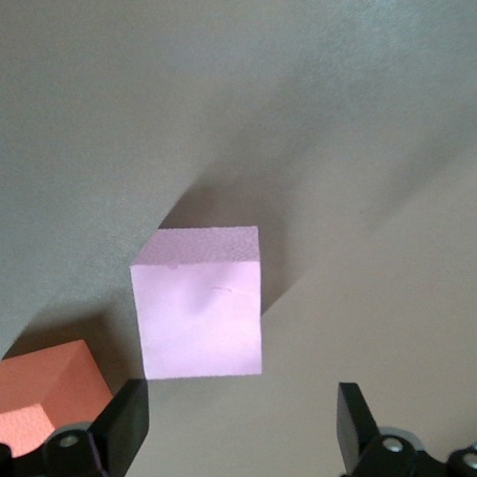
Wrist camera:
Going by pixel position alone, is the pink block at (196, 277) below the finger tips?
No.

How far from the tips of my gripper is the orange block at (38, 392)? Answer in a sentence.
Distance is 12.4 centimeters.

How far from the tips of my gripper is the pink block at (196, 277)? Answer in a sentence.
Distance is 6.3 centimeters.

